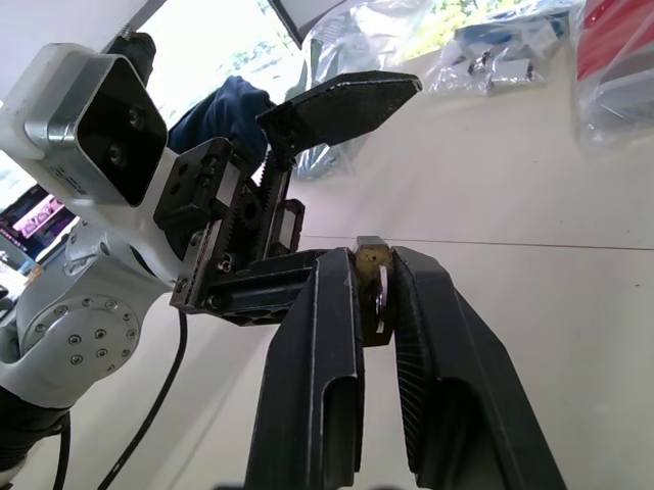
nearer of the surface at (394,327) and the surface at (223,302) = The surface at (394,327).
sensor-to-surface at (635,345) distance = 187 mm.
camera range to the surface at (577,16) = 369 mm.
